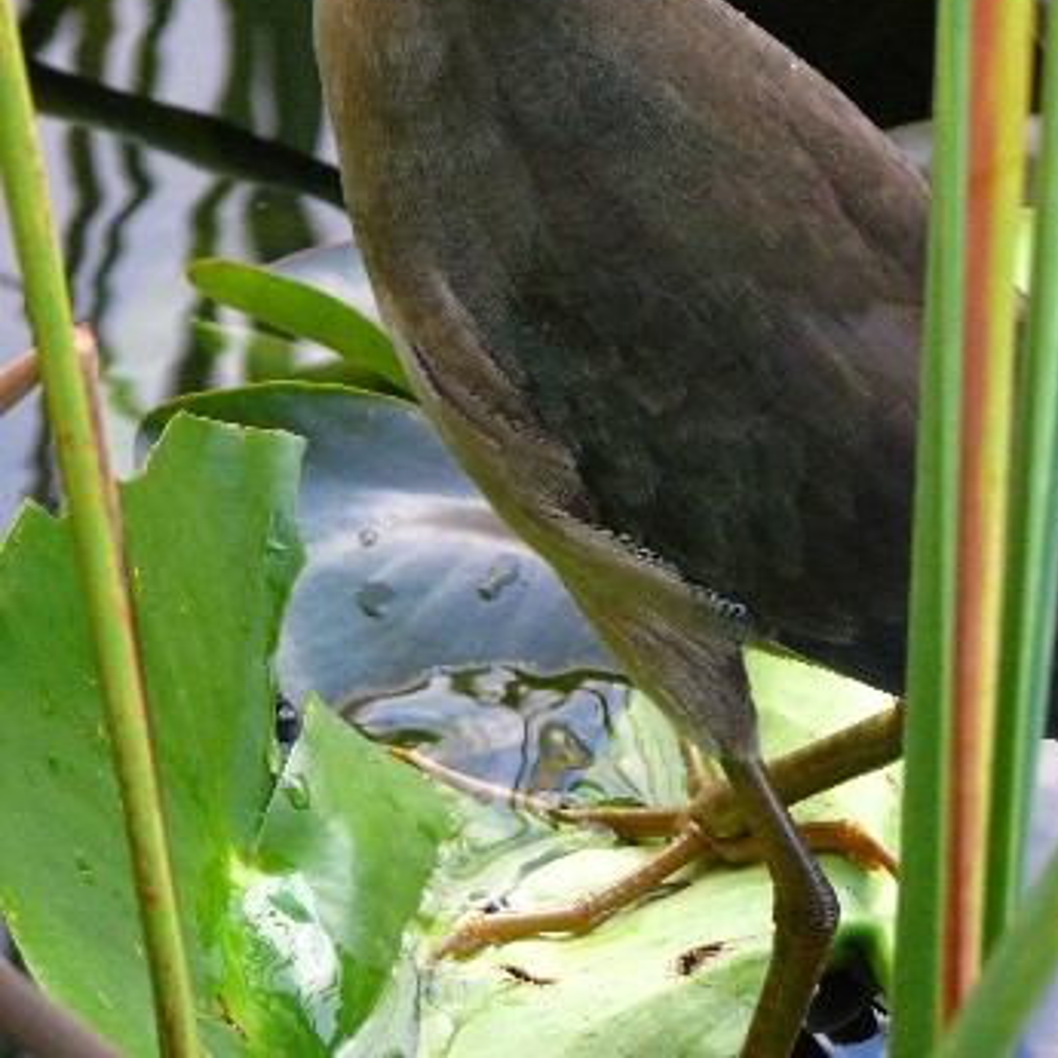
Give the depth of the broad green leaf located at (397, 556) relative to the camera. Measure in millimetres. 728 mm
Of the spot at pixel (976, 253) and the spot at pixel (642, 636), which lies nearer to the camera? the spot at pixel (976, 253)
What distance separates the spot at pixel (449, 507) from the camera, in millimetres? 741 mm
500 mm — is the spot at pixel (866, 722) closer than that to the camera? no
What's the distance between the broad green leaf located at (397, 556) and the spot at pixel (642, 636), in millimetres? 67 mm
